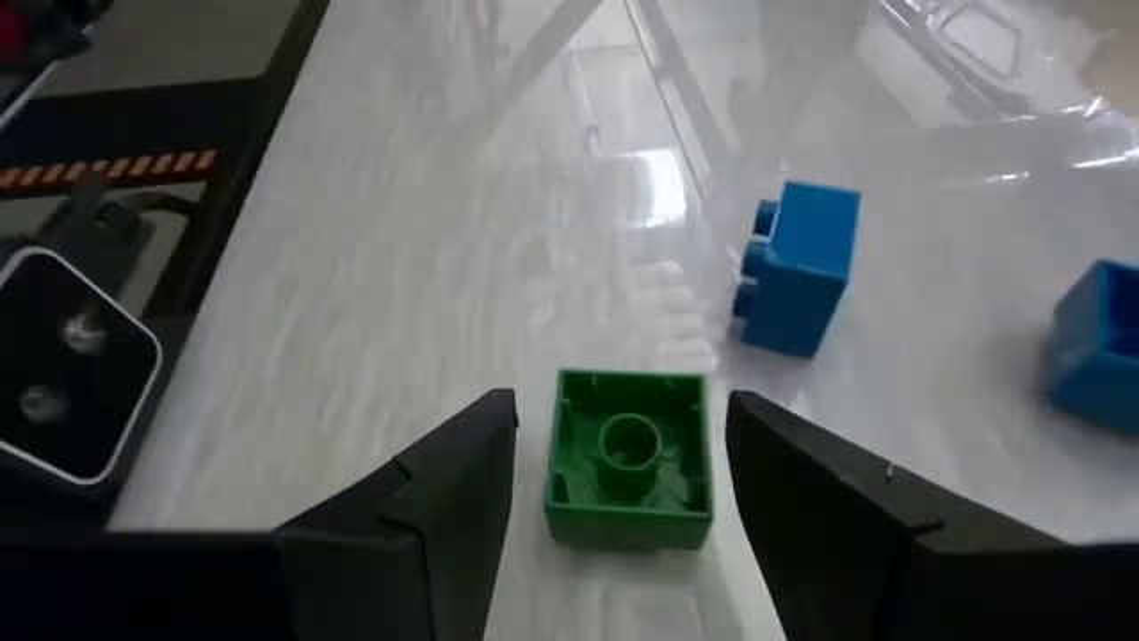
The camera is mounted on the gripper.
[request] Suppose the image were accidentally flipped horizontally. Would the small green block seen at (650, 478) then show up to the left or right of the blue block seen at (1093, 346)?
[reply] right
[request] Scanning the photo from top to bottom, do you reach the small green block seen at (650, 478) after the blue block seen at (1093, 346)?
[reply] yes
[request] If a laser pointer held at the small green block seen at (650, 478) put its dot on the blue block seen at (1093, 346), in which direction across the image was it shining, right or left?
[reply] right
